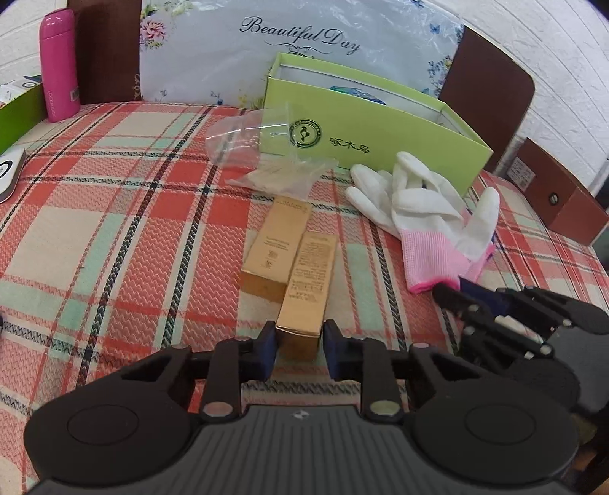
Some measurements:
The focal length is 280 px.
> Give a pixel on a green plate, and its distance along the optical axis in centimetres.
Green plate not visible.
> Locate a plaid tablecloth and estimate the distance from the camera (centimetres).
(114, 228), 19.0 cm
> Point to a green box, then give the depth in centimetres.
(373, 129), 26.9 cm
